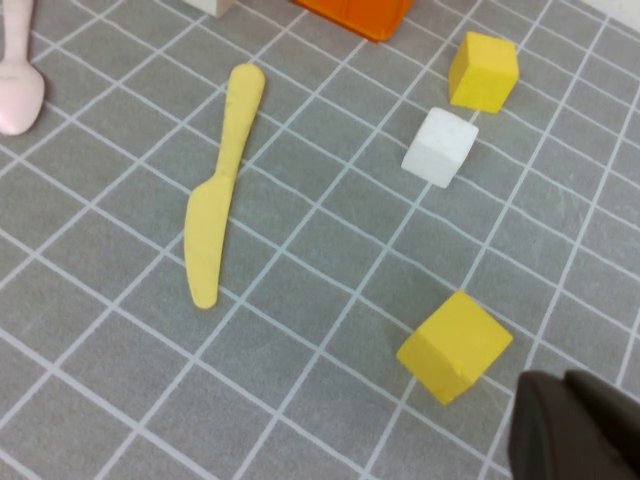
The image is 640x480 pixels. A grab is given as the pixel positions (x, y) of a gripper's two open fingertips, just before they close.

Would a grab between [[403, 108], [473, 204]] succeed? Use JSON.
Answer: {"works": true}

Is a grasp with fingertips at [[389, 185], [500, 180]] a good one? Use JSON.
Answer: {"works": false, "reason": "slips"}

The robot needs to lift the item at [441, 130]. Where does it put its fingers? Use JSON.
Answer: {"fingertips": [[397, 135], [475, 175]]}

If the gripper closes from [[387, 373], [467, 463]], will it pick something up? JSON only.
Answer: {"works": false, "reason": "slips"}

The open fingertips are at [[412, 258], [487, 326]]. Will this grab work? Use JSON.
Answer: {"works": false, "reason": "slips"}

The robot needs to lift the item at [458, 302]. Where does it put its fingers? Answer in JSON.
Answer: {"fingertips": [[372, 329], [514, 380]]}

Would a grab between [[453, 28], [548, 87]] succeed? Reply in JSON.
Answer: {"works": false, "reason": "misses"}

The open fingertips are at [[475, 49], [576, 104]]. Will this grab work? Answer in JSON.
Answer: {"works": false, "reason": "slips"}

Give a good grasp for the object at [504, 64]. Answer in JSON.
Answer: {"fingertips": [[436, 73], [514, 92]]}

